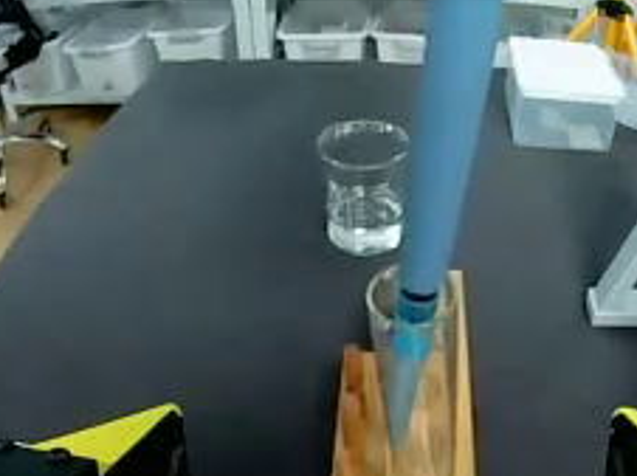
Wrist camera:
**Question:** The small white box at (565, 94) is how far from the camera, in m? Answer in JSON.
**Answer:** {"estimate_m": 0.539}

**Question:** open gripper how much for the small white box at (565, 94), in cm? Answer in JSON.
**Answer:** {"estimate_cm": 11.5}

